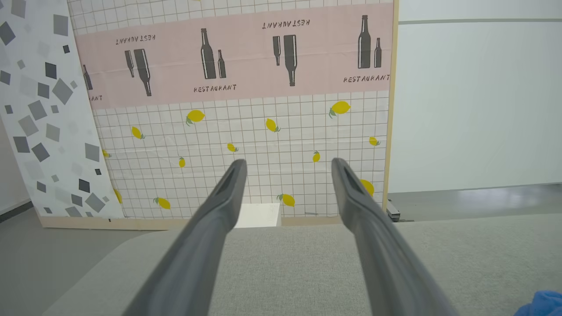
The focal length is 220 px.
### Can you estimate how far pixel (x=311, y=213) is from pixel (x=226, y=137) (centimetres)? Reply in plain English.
The Euclidean distance from pixel (x=226, y=137) to pixel (x=311, y=213) measures 51.1 cm.

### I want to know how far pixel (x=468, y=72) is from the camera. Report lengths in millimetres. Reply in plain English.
Seen from the camera, pixel (x=468, y=72) lies at a depth of 923 mm.

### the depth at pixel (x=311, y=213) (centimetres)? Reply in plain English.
The distance from the camera to pixel (x=311, y=213) is 97.8 cm.

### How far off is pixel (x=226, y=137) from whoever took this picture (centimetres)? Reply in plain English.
Seen from the camera, pixel (x=226, y=137) lies at a depth of 90.5 cm.

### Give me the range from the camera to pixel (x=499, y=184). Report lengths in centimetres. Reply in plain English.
From the viewpoint of this photo, pixel (x=499, y=184) is 105.0 cm away.

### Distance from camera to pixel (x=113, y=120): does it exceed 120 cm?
nope

